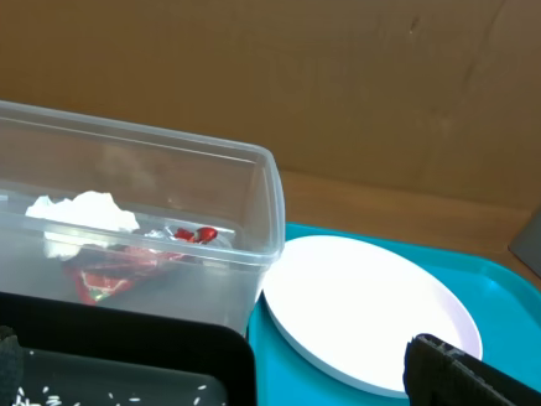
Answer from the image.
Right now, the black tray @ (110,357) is 20.7 cm from the gripper tips.
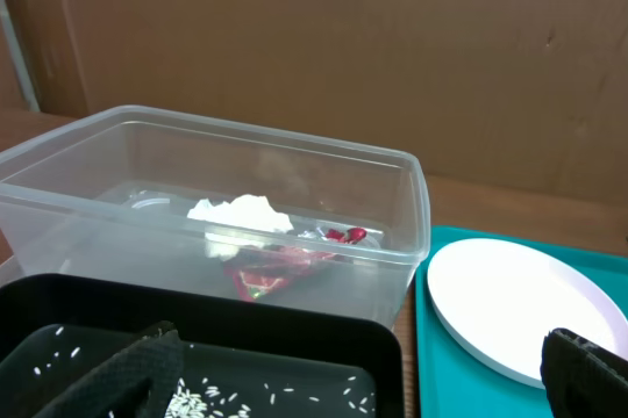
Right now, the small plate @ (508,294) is 32.0 cm from the gripper tips.
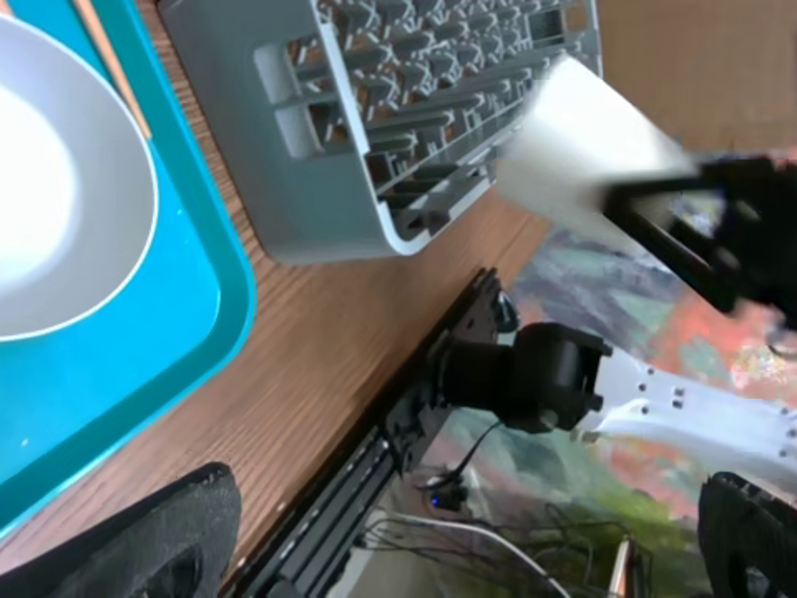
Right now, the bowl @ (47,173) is 26.0 cm from the gripper tips.
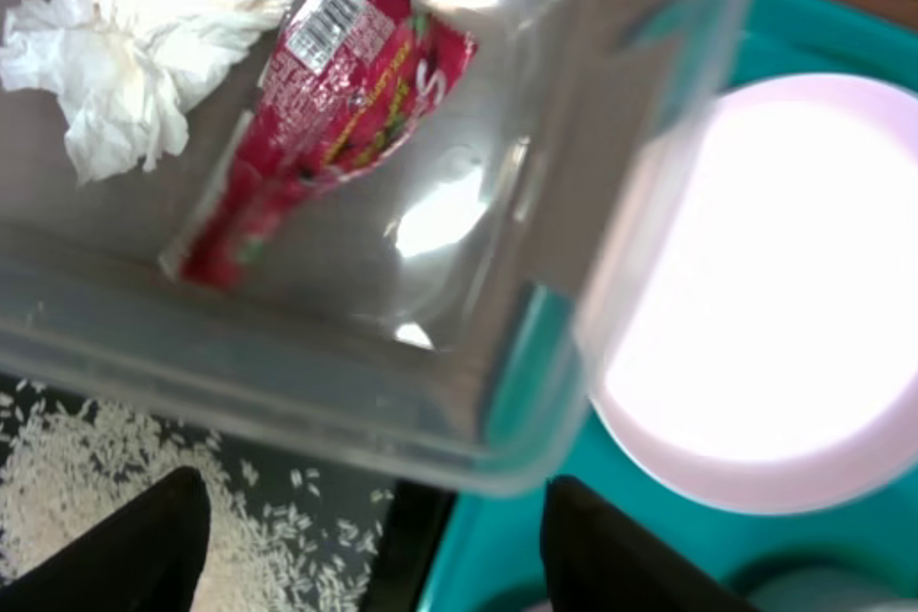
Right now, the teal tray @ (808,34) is 26.9 cm from the gripper tips.
